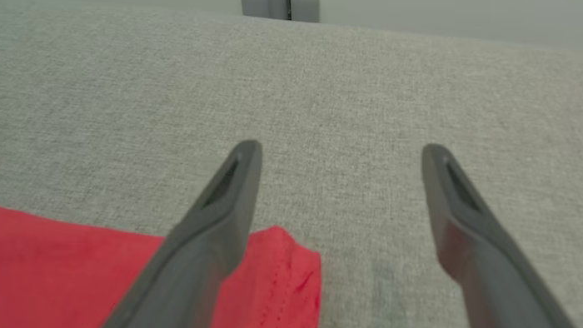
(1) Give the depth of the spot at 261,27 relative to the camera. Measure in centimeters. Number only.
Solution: 27.3
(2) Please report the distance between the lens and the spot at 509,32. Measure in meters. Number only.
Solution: 0.496
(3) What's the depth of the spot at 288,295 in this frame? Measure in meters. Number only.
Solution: 0.132
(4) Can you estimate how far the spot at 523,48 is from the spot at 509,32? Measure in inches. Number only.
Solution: 11.4
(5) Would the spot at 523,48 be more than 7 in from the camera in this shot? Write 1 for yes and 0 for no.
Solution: 1
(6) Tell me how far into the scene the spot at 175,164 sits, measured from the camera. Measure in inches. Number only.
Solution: 7.3
